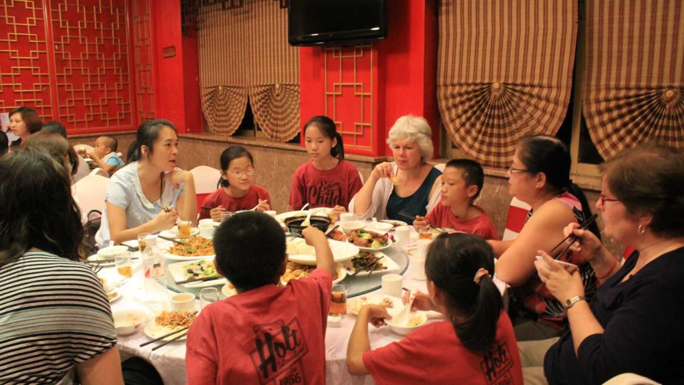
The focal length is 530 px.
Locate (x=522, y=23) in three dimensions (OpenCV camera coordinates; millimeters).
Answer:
(1243, -1165, 3633)

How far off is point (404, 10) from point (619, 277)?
3.14 meters

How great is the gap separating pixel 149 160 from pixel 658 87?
300 centimetres

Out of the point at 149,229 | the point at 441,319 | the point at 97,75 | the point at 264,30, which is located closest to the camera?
the point at 441,319

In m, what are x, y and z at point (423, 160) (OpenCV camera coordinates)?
(0.52, -0.21, 3.37)

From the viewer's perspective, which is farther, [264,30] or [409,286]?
[264,30]

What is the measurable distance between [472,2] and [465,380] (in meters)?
3.21

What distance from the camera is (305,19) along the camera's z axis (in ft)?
16.0

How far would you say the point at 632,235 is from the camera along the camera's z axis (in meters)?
1.52

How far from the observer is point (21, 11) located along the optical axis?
6.68 meters

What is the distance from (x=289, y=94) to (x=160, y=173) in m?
2.63

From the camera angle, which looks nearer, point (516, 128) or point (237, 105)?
point (516, 128)

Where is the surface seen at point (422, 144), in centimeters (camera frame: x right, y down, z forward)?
(50, -30, 330)

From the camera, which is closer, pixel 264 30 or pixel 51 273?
pixel 51 273

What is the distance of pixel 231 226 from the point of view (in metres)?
1.43

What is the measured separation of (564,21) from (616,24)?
323mm

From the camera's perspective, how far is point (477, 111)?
13.0ft

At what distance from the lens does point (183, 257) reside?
2246 millimetres

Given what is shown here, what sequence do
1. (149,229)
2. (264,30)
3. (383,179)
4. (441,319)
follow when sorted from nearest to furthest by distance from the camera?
1. (441,319)
2. (149,229)
3. (383,179)
4. (264,30)

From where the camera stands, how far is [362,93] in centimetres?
466

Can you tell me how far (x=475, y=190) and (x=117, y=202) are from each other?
6.41 ft

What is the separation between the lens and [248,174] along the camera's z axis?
10.7ft

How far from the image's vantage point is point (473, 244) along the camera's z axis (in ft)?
4.73
